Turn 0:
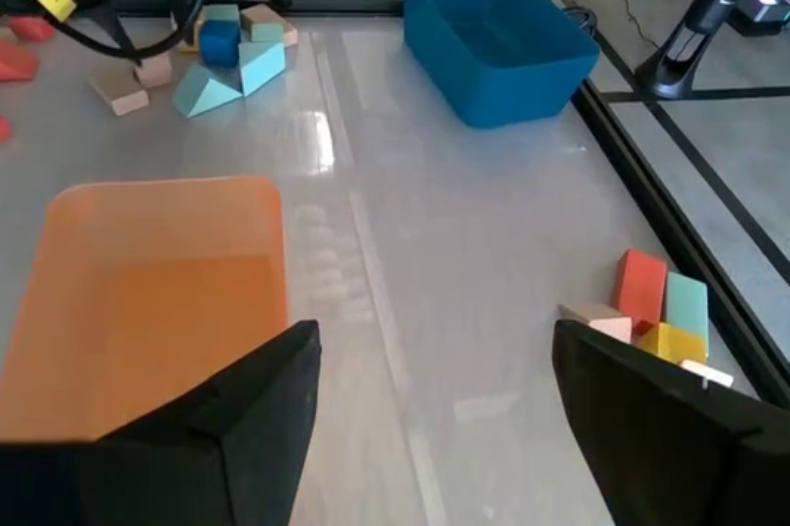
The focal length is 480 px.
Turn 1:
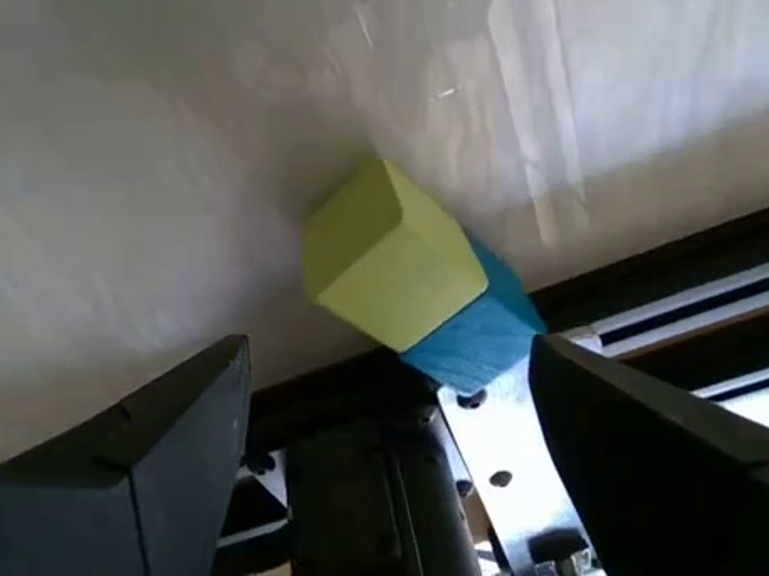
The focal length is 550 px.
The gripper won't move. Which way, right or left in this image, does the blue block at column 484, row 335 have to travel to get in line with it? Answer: left
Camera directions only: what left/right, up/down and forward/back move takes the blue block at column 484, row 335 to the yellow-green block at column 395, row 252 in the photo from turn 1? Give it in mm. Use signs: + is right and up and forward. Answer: (-25, 20, -23)
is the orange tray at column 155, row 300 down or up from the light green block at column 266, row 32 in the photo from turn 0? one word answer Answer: down
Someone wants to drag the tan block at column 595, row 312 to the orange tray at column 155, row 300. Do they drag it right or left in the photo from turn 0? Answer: left
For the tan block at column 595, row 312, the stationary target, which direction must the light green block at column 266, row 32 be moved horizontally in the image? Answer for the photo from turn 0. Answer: right
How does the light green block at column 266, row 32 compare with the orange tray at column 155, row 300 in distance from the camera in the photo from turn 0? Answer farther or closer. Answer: farther
